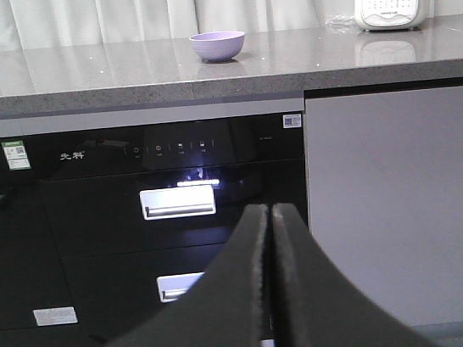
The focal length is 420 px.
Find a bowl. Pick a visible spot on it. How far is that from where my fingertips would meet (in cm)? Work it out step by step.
Where the fingertips would meet: pixel (270, 235), depth ~ 12.0 cm
Bowl: pixel (214, 46), depth ~ 95.5 cm
Ahead = object depth - fingertip depth = 95.5 - 12.0 = 83.5 cm
Right of the fingertips ~ -12.8 cm
Down from the fingertips ~ -22.1 cm
Total distance = sqrt(ahead**2 + right**2 + down**2) = sqrt(83.5**2 + (-12.8)**2 + (-22.1)**2) = 87.3 cm
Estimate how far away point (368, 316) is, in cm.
6.8
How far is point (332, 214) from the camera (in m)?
0.989
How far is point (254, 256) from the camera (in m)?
0.087
